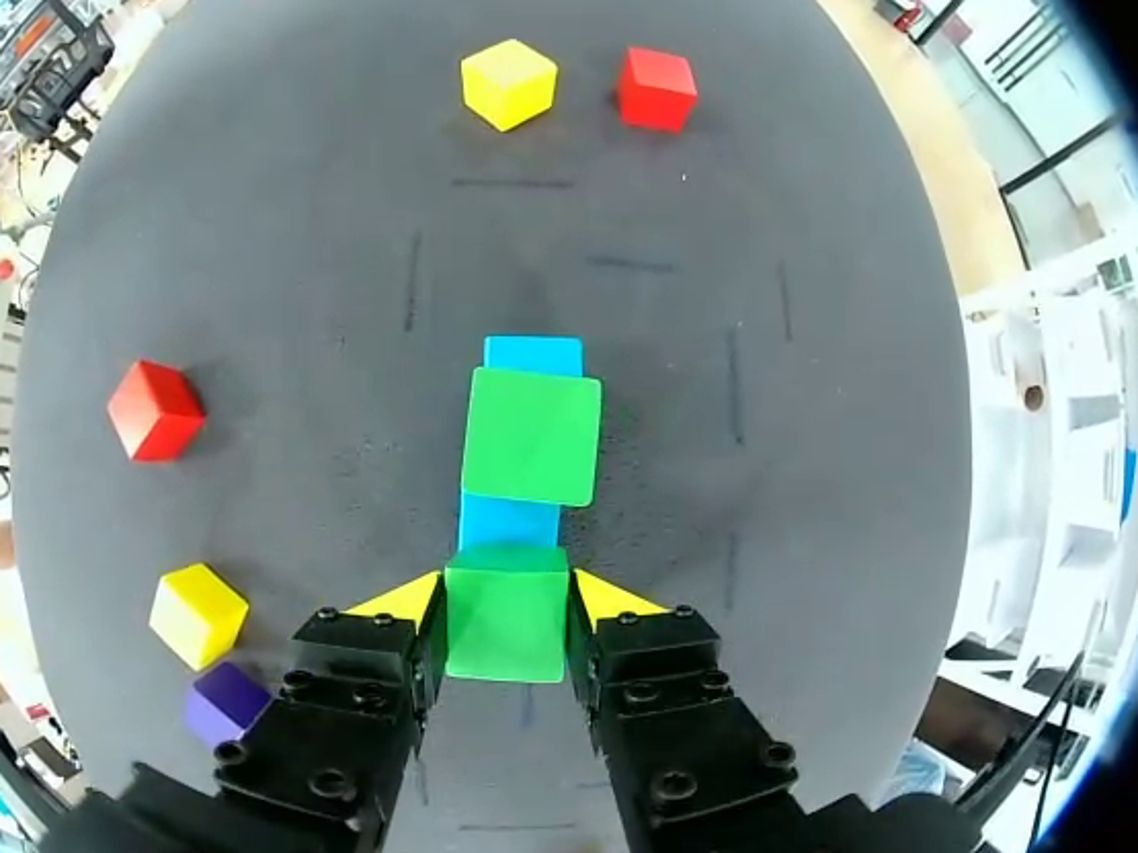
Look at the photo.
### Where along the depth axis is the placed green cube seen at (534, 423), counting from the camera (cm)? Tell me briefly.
Somewhere near 9.8cm.

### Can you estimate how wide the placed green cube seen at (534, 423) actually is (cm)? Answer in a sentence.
That'd be about 2.9cm.

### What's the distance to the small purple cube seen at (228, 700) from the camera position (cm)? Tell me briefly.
Maybe 12.1cm.

